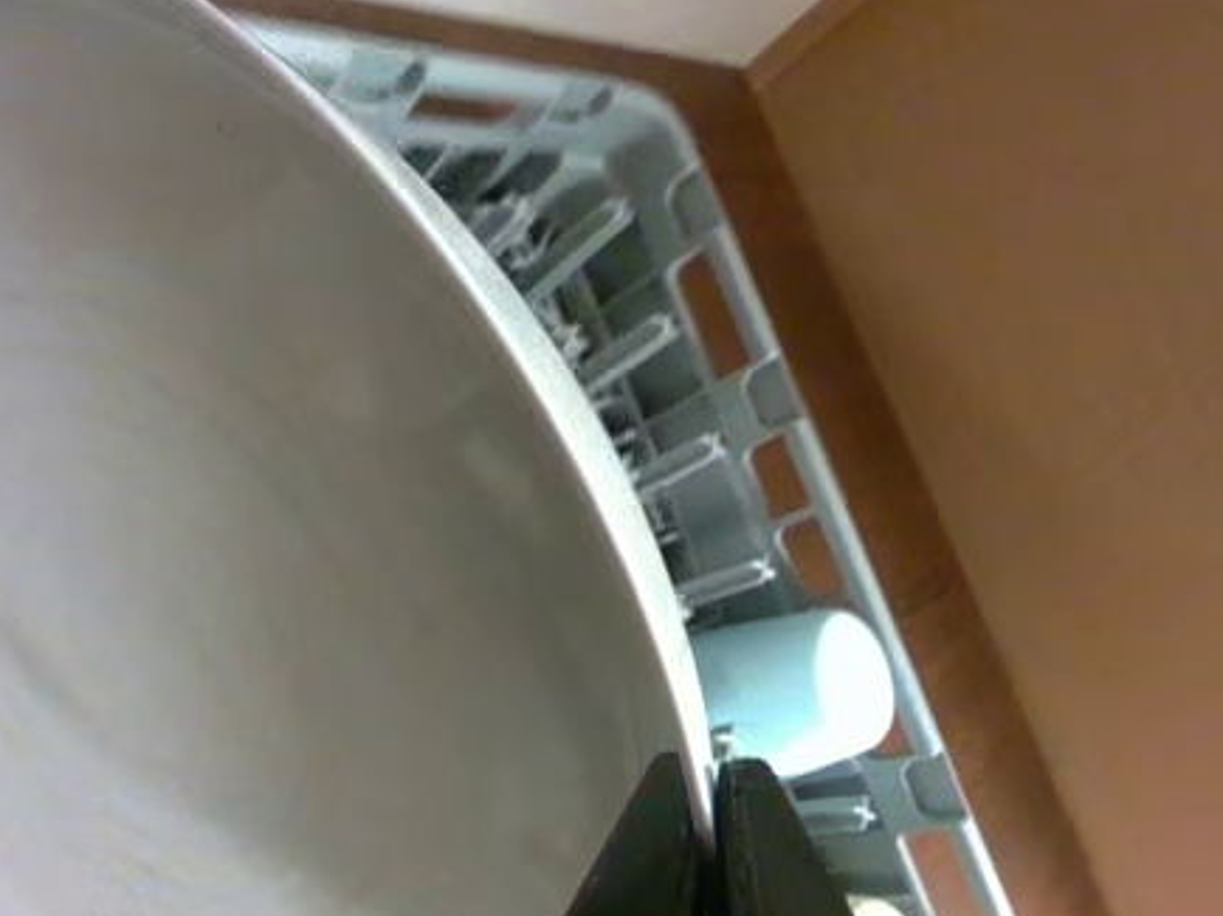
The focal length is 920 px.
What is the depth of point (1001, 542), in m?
0.634
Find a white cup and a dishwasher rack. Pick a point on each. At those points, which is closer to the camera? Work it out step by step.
White cup: at (798, 683), depth ≈ 36.5 cm
Dishwasher rack: at (553, 150), depth ≈ 41.5 cm
Depths: 36.5 < 41.5
Answer: white cup
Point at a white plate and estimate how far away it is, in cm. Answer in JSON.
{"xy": [252, 669], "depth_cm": 11.9}
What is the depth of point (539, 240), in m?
0.443
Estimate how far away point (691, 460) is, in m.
0.427
